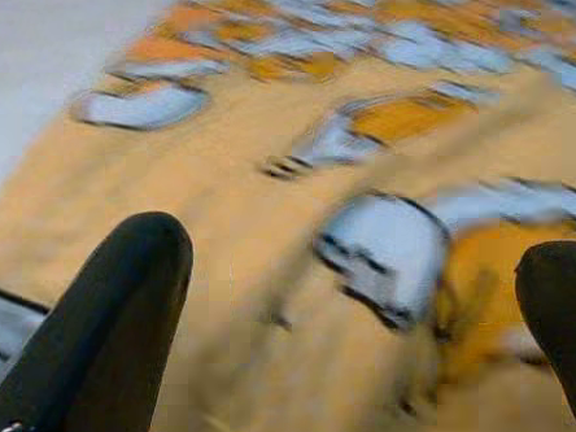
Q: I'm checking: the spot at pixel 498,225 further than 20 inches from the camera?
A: No
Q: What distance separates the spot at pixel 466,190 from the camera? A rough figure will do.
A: ~16 inches
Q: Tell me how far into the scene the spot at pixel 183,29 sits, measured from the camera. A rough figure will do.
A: ~32 inches
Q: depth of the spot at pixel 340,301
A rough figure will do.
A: ~14 inches
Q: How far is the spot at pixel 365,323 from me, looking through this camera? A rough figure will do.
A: ~14 inches
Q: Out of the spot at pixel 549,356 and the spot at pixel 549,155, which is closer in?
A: The spot at pixel 549,356
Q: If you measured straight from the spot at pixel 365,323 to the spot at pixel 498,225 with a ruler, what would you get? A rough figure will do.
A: ~5 inches
